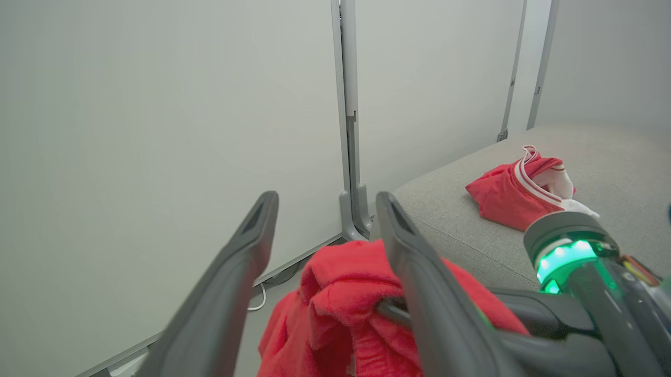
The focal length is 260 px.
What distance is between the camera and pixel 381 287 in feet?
0.31

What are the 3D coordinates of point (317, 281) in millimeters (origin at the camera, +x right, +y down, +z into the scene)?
(-7, 43, 109)

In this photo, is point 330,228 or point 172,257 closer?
point 172,257

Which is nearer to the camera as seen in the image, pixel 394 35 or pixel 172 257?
pixel 172 257

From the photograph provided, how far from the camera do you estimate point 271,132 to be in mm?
651

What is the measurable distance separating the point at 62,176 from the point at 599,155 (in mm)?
1220

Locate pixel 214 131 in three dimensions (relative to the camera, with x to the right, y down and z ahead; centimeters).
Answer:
(-27.0, -10.9, 57.0)

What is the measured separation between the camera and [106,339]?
561 millimetres

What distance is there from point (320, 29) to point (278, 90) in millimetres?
191

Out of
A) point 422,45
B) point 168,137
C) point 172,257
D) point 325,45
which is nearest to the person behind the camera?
point 168,137

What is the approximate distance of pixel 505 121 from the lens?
137.9cm

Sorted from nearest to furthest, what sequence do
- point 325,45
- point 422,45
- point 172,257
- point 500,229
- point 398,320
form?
1. point 398,320
2. point 500,229
3. point 172,257
4. point 325,45
5. point 422,45

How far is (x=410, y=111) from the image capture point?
93.2cm

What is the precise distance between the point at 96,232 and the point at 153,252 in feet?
0.38

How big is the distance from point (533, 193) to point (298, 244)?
63.1 cm

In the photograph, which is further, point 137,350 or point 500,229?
point 137,350

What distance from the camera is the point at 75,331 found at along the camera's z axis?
51.9cm

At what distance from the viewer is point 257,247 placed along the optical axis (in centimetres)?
7.8

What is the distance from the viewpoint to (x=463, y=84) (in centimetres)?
106.9

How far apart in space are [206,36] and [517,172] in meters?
0.63

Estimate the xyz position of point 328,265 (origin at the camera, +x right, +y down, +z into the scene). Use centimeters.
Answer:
(-0.3, 3.6, 10.8)

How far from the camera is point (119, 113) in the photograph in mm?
461

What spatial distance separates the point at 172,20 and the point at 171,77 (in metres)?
0.10
